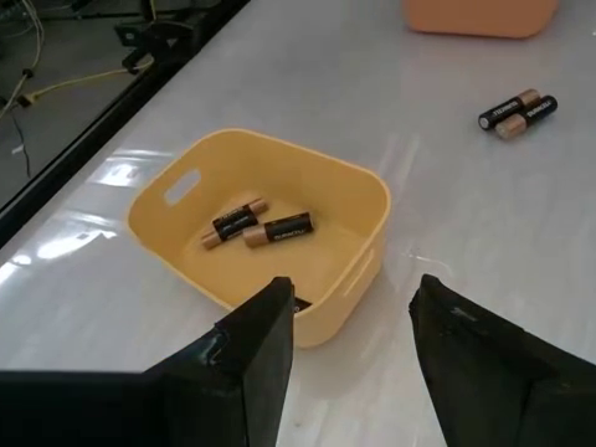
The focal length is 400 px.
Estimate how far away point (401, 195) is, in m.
0.291
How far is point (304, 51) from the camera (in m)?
0.459
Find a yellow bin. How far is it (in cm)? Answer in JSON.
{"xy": [241, 167], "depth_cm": 30.3}
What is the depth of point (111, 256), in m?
0.320
